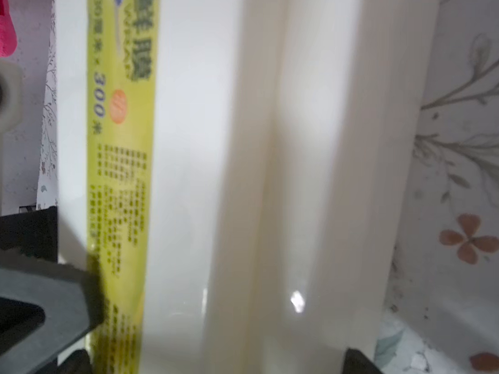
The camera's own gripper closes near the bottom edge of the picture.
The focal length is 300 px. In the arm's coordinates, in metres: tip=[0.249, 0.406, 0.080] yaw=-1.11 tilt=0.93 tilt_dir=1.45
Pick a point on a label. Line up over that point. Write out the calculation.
Label: pixel (121, 166)
Going straight down, the gripper lands at: (217, 369)
Offset right in the picture ≈ -0.008 m
Offset up in the picture ≈ 0.059 m
Picture right, in the arm's axes = (cos(yaw), sin(yaw)) = (cos(-1.11), sin(-1.11)) = (0.445, -0.896)
Picture up, in the arm's axes = (-sin(yaw), cos(yaw)) = (0.896, 0.445)
Move = offset right · picture right + offset up · picture up = -0.008 · (0.445, -0.896) + 0.059 · (0.896, 0.445) = (0.049, 0.033) m
Target = tip + move = (0.249, 0.406) + (0.049, 0.033) = (0.298, 0.439) m
Distance to move = √(0.049² + 0.033²) = 0.059 m
Lined up before moving (within 0.02 m)? 0.059 ≥ 0.02, so no
